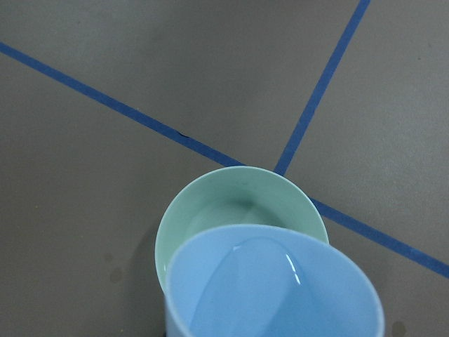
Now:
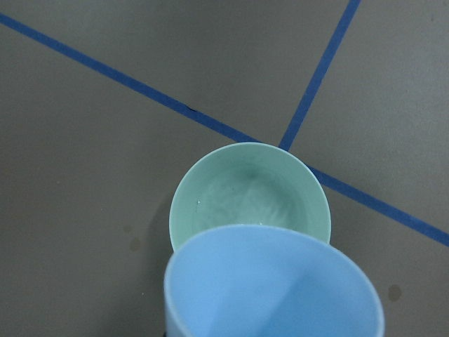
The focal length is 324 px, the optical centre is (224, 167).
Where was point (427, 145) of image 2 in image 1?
[422, 176]
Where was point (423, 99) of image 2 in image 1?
[415, 130]
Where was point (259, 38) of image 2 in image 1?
[253, 69]
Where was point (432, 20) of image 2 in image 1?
[418, 57]
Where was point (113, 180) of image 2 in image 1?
[97, 205]
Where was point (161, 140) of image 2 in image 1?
[150, 165]
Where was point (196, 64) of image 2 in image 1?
[190, 92]
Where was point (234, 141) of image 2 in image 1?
[227, 166]
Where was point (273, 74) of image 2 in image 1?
[266, 104]
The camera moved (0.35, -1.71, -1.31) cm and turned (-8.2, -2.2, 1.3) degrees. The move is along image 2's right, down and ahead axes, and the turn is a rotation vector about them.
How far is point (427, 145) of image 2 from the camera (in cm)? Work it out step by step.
In image 1: (422, 176)
Lens distortion: small
Corrected for the turn = (422, 176) rotated by (8.2, 2.2, -1.3) degrees = (441, 124)
Disparity in y = 124 - 145 = -21 px
Pixels from centre = 124 - 167 = -43 px
Depth = (focal length * move down - pixels from centre * move ahead) / disparity = (324 * (-1.71) - (-43) * (-1.31)) / (-21) = (-554.04 - 56.33) / (-21) = -610.37 / (-21) = 29.1 cm
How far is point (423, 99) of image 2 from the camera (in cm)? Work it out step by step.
In image 1: (415, 130)
Lens distortion: small
Corrected for the turn = (415, 130) rotated by (8.2, 2.2, -1.3) degrees = (437, 76)
Disparity in y = 76 - 99 = -23 px
Pixels from centre = 76 - 167 = -91 px
Depth = (focal length * move down - pixels from centre * move ahead) / disparity = (324 * (-1.71) - (-91) * (-1.31)) / (-23) = (-554.04 - 119.21) / (-23) = -673.25 / (-23) = 29.3 cm
